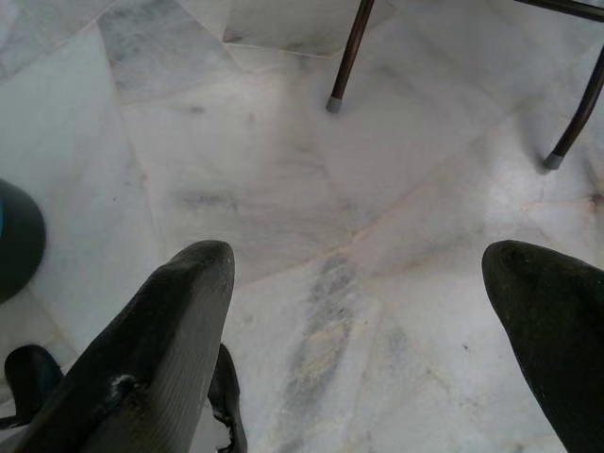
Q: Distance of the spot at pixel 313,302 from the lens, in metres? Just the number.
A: 0.63
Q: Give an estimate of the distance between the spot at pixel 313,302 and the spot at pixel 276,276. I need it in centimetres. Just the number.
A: 7
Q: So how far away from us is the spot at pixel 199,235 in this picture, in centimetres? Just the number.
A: 64
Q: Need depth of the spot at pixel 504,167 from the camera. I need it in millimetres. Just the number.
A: 668
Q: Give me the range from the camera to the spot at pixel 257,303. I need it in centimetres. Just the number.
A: 62
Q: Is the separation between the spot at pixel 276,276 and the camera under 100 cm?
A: yes
